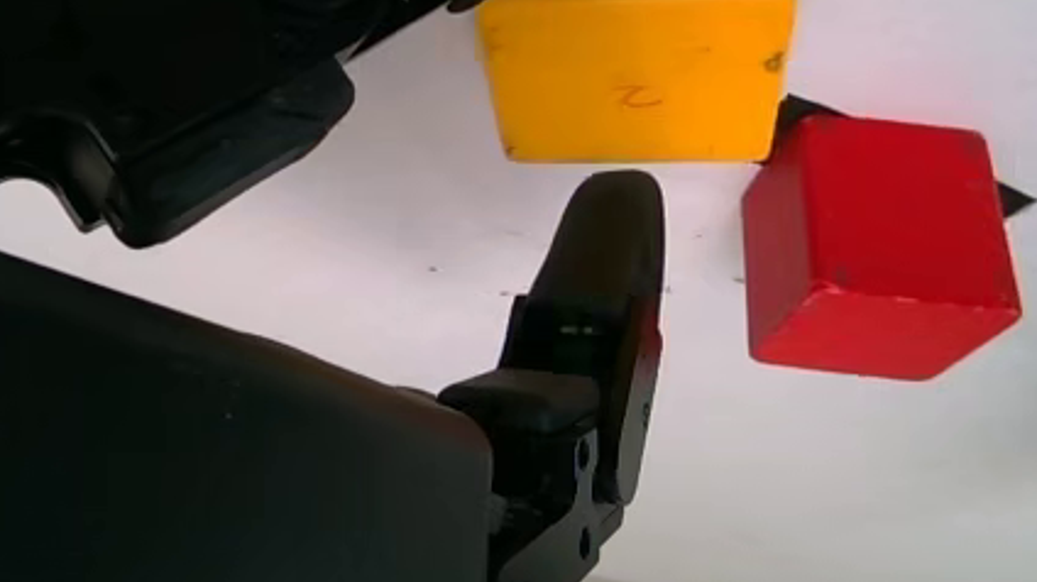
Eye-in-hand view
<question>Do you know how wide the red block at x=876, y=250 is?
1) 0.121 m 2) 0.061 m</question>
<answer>2</answer>
